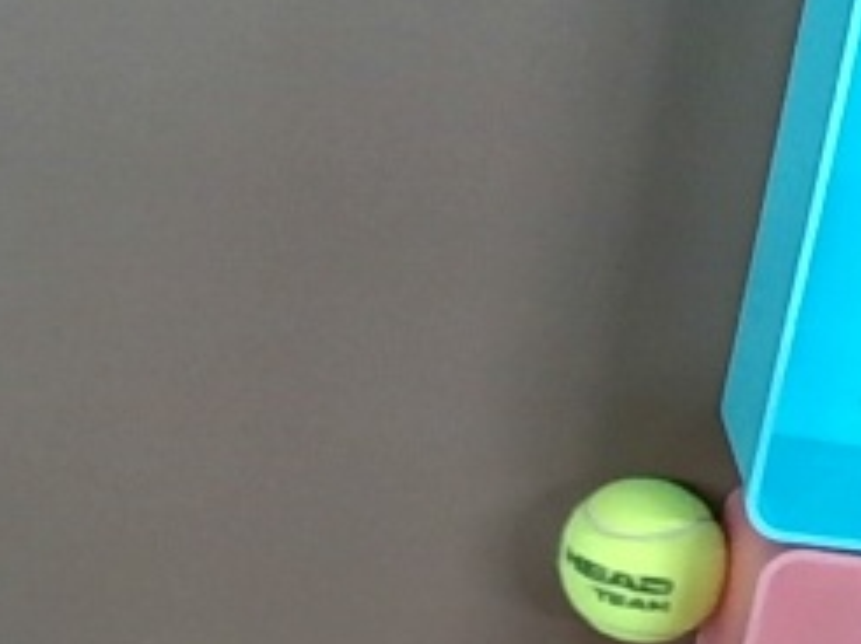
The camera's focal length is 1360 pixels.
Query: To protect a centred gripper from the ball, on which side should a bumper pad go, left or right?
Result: right
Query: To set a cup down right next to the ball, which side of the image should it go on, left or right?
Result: right
